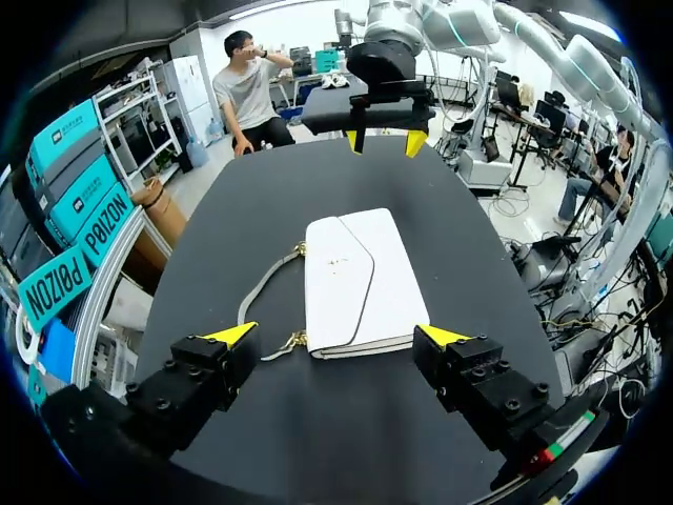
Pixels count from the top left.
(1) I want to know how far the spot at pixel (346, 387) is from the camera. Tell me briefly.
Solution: Close to 22.9 centimetres.
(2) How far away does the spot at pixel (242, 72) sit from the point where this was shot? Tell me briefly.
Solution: Depth: 98.2 centimetres.
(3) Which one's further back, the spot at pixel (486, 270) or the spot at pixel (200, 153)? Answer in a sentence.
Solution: The spot at pixel (200, 153) is deeper.
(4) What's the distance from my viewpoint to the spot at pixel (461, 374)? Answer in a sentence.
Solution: The depth is 6.0 centimetres.
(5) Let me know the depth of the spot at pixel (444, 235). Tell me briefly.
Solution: Approximately 36.5 centimetres.
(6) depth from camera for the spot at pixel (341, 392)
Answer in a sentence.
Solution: I'd estimate 22.5 centimetres.
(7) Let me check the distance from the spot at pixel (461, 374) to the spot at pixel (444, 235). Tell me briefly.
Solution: About 34.7 centimetres.
